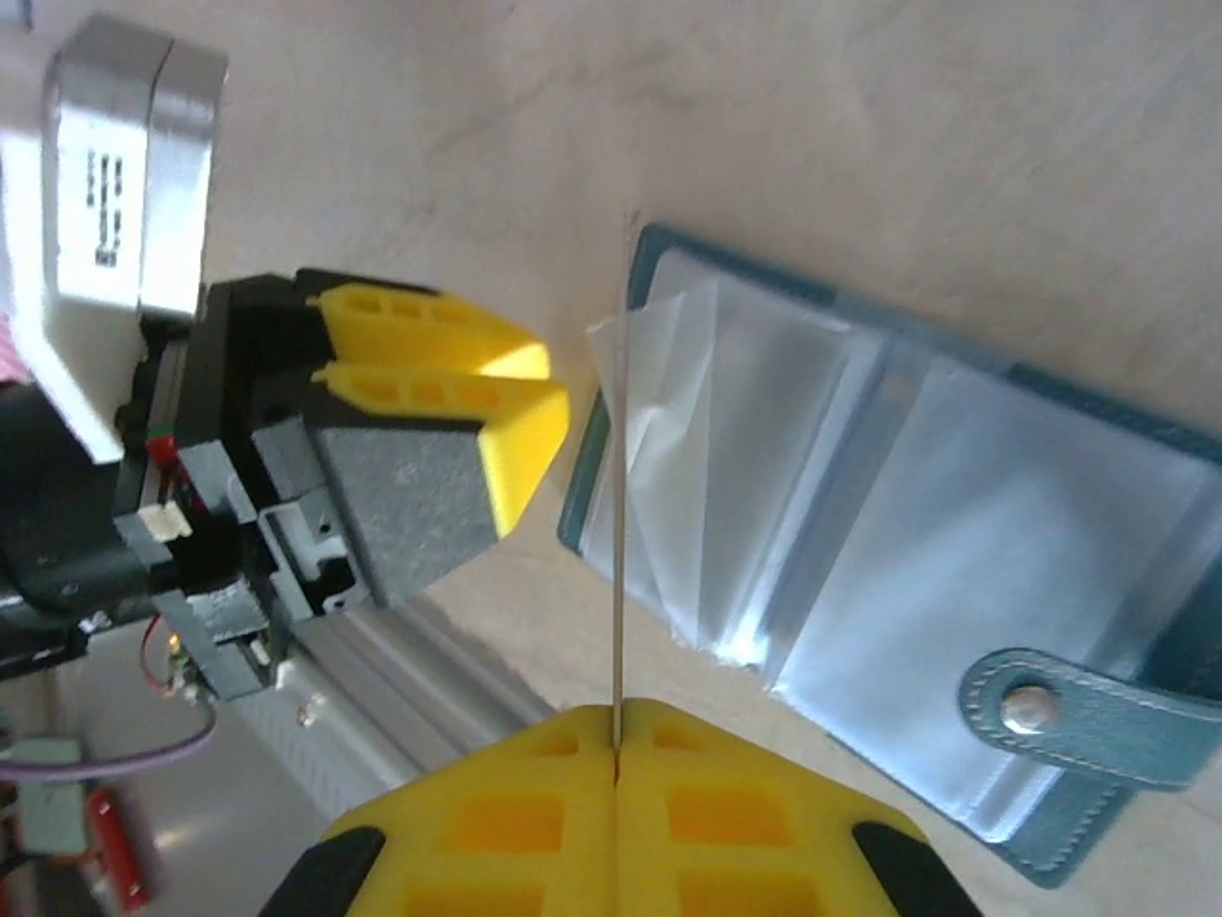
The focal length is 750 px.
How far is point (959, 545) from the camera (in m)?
0.160
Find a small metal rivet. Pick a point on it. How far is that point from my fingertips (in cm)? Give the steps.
Where the fingertips would meet: pixel (614, 744), depth ≈ 9.3 cm
Small metal rivet: pixel (1028, 707), depth ≈ 13.8 cm
Forward = object depth - fingertip depth = 13.8 - 9.3 = 4.5 cm
Right of the fingertips ≈ 7.8 cm
Down from the fingertips ≈ 1.1 cm
Total distance = sqrt(forward^2 + right^2 + down^2) = sqrt(4.5^2 + 7.8^2 + 1.1^2) = 9.1 cm
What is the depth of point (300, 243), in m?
0.325
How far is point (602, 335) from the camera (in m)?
0.220
